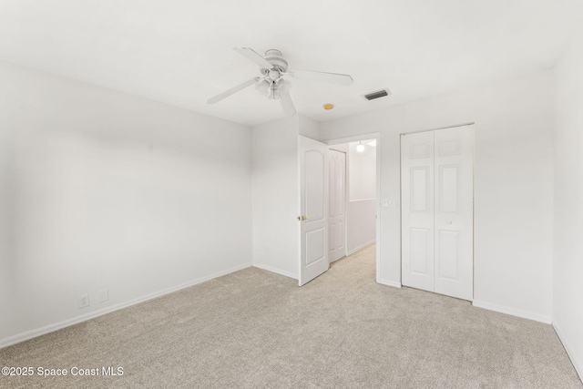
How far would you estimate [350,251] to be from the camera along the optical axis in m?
4.98

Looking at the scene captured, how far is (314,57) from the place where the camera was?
212cm

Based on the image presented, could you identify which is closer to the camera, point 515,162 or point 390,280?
point 515,162

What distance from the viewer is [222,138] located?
3.87 meters

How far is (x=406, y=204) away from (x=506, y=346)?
1.67 meters

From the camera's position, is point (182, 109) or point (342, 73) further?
point (182, 109)

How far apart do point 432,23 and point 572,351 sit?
2609mm

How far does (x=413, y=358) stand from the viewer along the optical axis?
6.33 ft

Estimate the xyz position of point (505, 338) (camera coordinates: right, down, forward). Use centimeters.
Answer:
(184, 124, 216)

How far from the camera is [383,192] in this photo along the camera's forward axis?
3.42m

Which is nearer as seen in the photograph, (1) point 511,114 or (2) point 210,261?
(1) point 511,114

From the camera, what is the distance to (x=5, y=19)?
5.48ft

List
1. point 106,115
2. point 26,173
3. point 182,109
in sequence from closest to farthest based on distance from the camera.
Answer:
point 26,173 → point 106,115 → point 182,109

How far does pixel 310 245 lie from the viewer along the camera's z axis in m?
3.54

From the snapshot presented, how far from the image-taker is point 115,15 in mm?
1638

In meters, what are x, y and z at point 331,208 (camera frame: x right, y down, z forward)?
(0.69, 0.24, 4.38)

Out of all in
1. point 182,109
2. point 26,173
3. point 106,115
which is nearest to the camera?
point 26,173

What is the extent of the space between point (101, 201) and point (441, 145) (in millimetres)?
3883

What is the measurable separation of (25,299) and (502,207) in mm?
4625

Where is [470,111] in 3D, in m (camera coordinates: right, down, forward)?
(1.98, -0.92, 2.77)

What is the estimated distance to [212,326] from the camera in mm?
2430

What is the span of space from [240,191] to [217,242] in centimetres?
89

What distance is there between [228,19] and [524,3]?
186 cm
